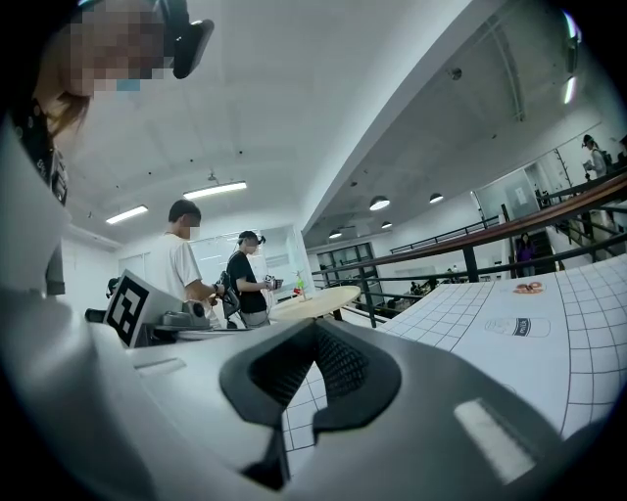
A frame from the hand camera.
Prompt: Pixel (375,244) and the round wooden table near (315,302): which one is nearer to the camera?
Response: round wooden table near (315,302)

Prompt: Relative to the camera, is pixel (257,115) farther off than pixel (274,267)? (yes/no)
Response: no

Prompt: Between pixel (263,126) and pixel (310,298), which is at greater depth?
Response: pixel (263,126)

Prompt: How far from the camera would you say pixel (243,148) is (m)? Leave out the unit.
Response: 2.18

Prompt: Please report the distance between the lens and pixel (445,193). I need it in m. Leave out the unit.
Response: 3.57

